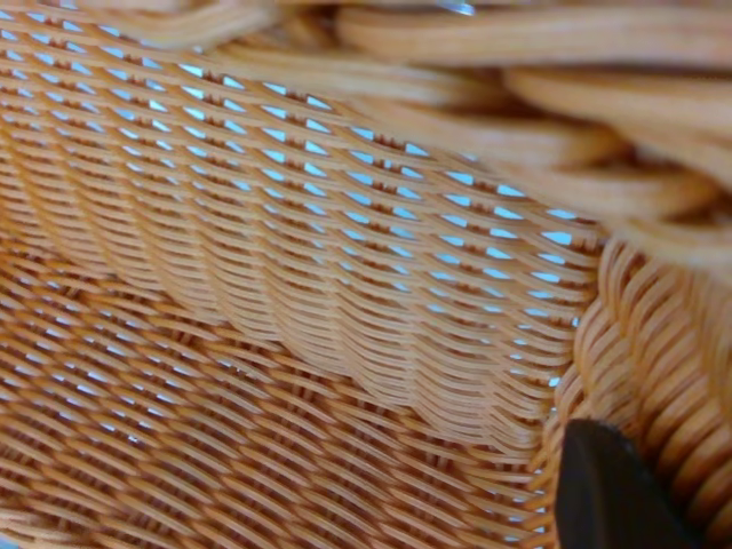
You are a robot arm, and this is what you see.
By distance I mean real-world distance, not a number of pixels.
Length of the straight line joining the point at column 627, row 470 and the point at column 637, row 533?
~16 millimetres

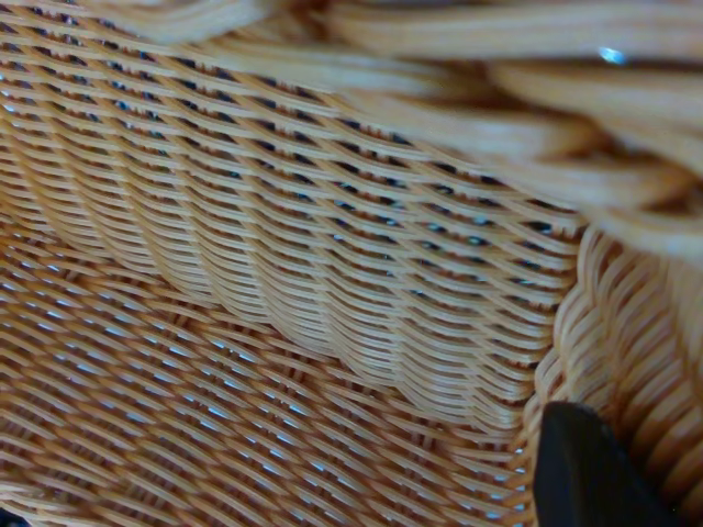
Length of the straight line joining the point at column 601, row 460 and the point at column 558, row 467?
~7 millimetres

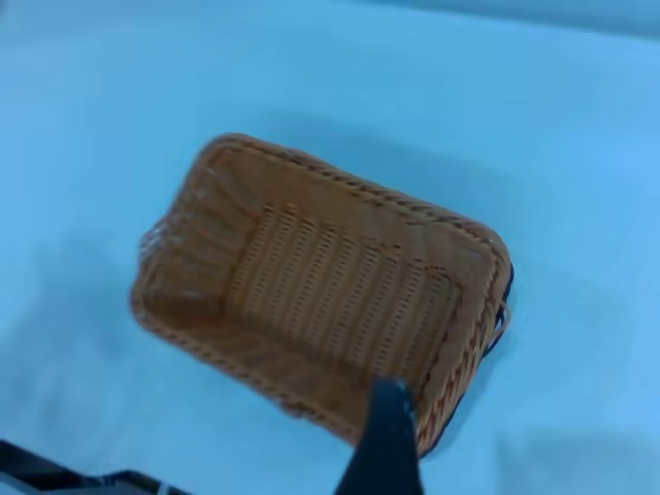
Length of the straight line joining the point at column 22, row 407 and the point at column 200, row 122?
~390 millimetres

